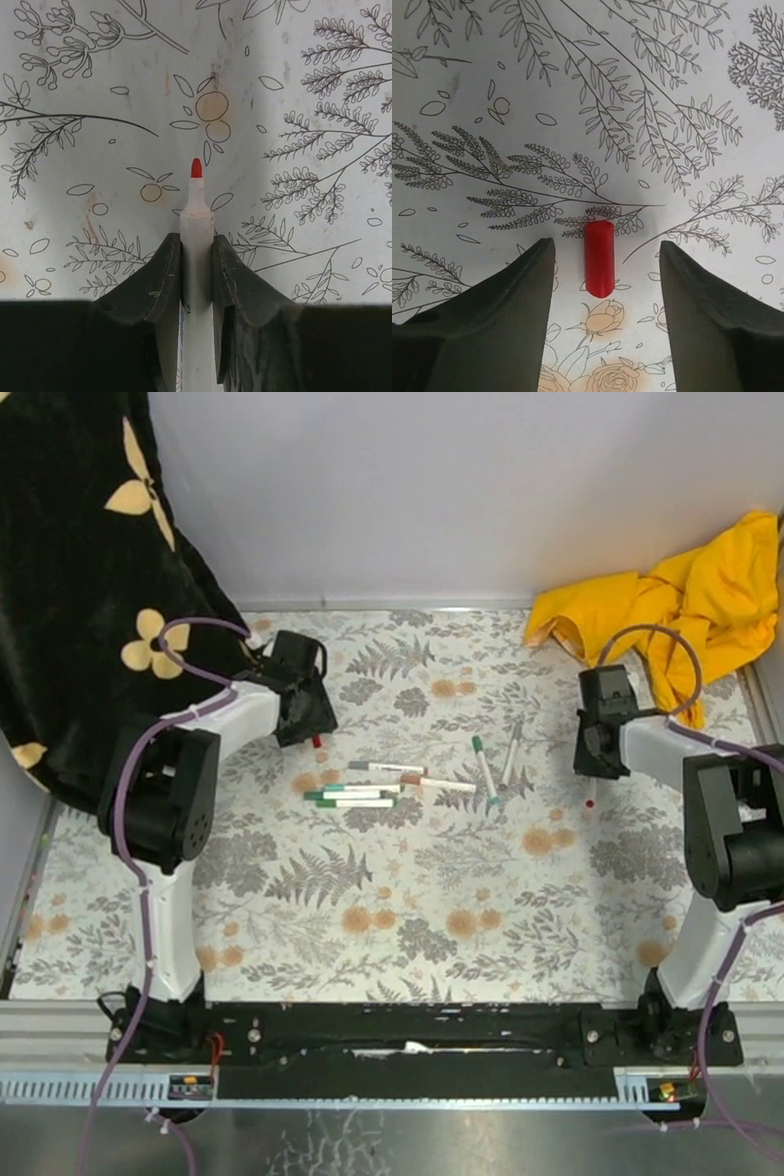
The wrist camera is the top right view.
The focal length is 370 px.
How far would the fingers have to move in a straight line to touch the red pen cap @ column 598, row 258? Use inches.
0.3in
